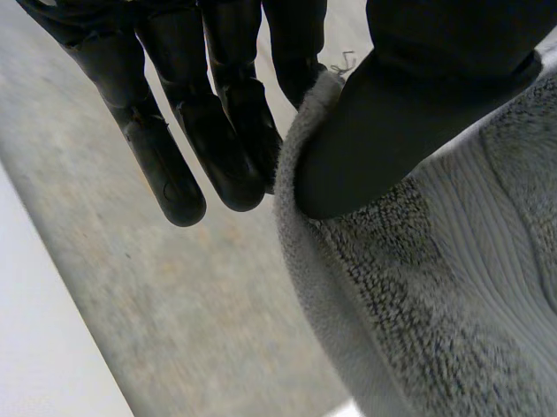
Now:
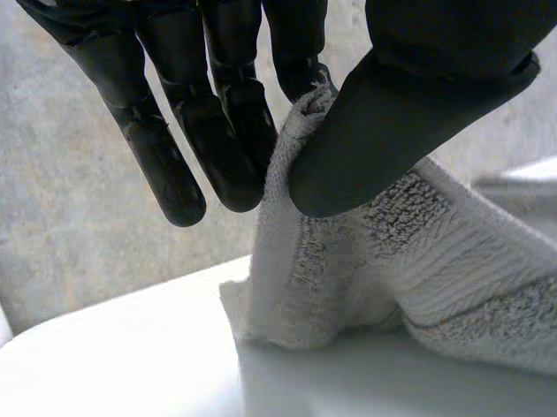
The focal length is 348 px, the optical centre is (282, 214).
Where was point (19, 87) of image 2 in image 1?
[159, 311]
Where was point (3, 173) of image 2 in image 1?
[158, 380]
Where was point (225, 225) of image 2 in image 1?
[331, 376]
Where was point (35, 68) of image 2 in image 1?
[167, 294]
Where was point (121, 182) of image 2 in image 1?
[243, 363]
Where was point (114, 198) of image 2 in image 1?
[240, 377]
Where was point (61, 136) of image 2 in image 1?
[193, 339]
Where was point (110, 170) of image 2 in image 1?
[232, 355]
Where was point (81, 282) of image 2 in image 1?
out of view
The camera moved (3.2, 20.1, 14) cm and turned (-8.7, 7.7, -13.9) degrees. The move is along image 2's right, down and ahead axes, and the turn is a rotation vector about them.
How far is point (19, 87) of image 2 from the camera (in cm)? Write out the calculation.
In image 1: (159, 311)
Lens distortion: small
Without the rotation = (159, 311) rotated by (8.7, -7.7, 13.9) degrees = (93, 222)
Shift in y = 222 − 87 = 135 px
Pixels from centre = 222 − 214 = 8 px
Depth = (focal length × move down − pixels from centre × move ahead) ÷ shift = (348 × 20.1 − 8 × 14) ÷ 135 = (6994.8 − 112) ÷ 135 = 6882.8 ÷ 135 = 51.0 cm
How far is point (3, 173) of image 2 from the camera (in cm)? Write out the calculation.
In image 1: (158, 380)
Lens distortion: small
Without the rotation = (158, 380) rotated by (8.7, -7.7, 13.9) degrees = (80, 288)
Shift in y = 288 − 173 = 115 px
Pixels from centre = 288 − 214 = 74 px
Depth = (focal length × move down − pixels from centre × move ahead) ÷ shift = (348 × 20.1 − 74 × 14) ÷ 115 = (6994.8 − 1036) ÷ 115 = 5958.8 ÷ 115 = 51.8 cm
